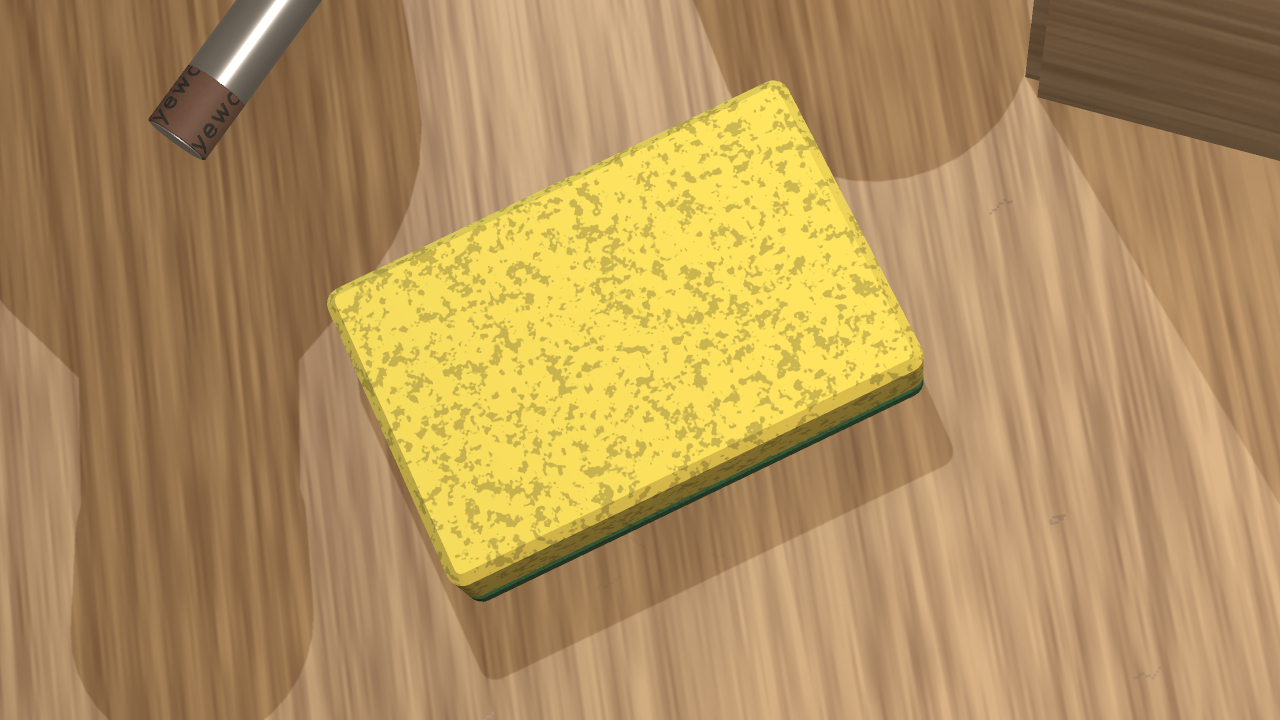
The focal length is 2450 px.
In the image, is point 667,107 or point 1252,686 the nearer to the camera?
point 1252,686

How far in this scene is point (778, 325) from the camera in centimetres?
46.7

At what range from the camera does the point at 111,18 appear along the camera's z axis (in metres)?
0.525

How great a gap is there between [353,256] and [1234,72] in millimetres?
180

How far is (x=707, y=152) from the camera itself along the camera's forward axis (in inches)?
18.77

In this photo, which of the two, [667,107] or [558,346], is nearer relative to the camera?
[558,346]

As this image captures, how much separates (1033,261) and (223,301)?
0.544 ft

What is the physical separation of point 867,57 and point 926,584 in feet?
0.359

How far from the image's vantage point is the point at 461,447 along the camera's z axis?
0.468m

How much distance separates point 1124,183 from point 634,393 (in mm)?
109

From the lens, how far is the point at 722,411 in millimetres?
464

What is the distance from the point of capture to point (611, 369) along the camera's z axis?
0.469 m

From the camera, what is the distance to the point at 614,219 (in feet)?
1.560

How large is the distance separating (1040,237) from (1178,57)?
52 millimetres

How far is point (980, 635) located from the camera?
1.554 feet

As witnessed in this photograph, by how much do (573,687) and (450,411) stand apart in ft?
0.196

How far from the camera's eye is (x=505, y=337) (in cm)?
47.3

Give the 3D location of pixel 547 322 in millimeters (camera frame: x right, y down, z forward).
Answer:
(-18, -7, 472)

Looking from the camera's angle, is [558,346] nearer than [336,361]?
Yes

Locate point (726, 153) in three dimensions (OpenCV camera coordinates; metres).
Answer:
(0.017, -0.040, 0.476)

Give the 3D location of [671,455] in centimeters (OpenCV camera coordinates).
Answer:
(0.6, 1.8, 46.3)
